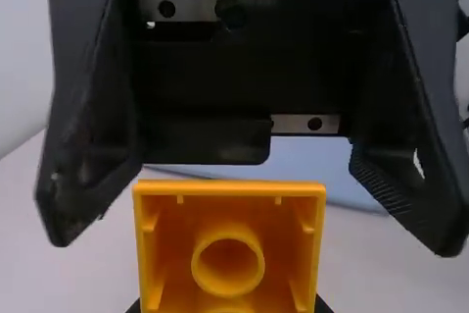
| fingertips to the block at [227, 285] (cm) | 3.0 |
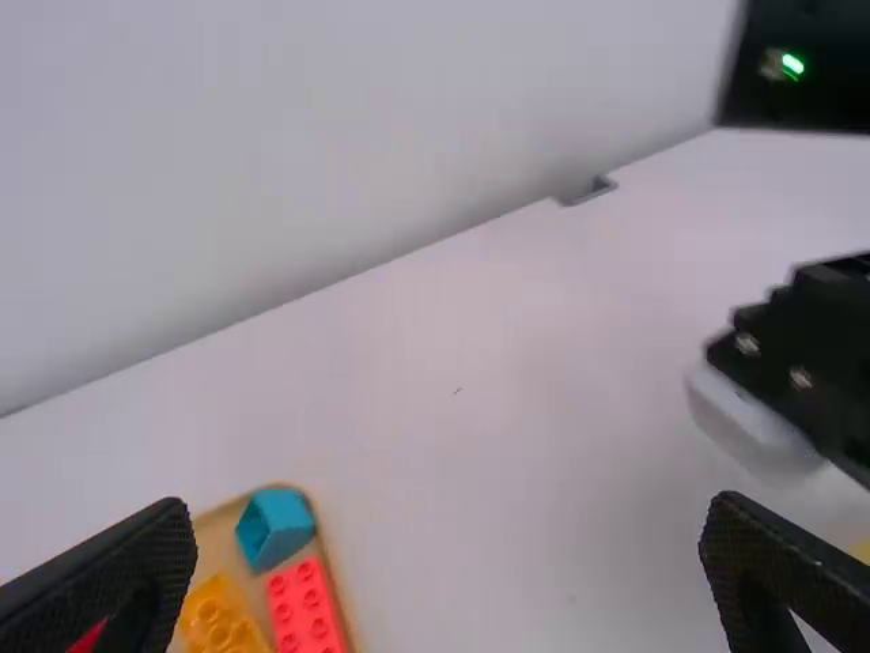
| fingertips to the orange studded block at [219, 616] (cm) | 24.4 |
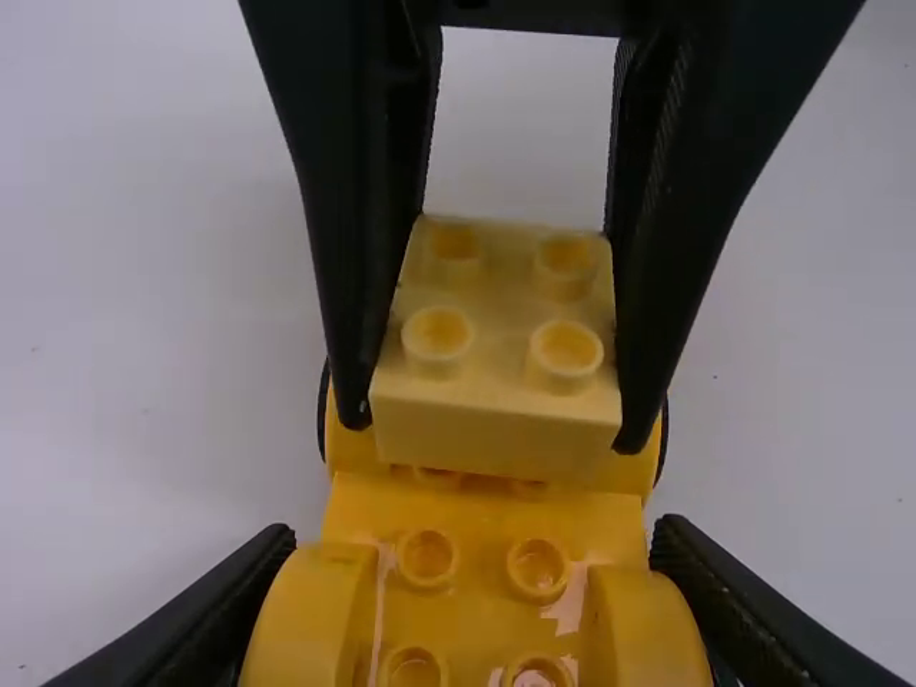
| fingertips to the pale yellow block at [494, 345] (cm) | 4.0 |
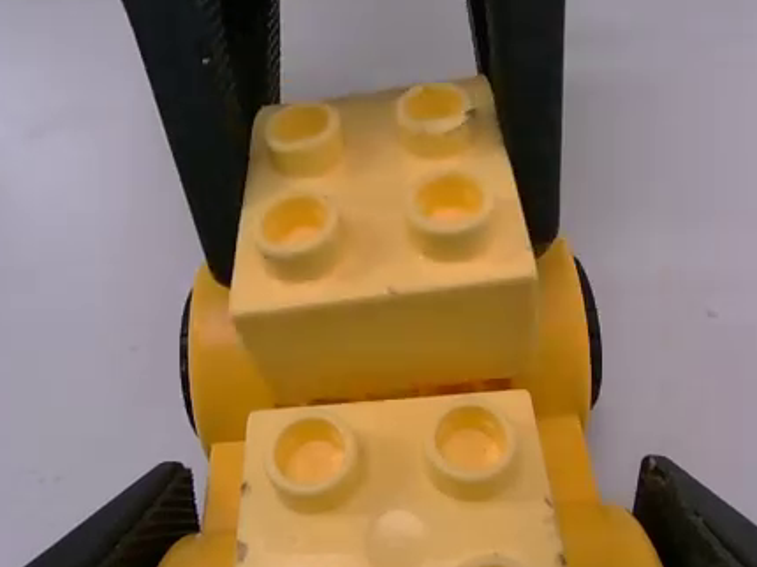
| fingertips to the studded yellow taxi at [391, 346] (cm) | 2.9 |
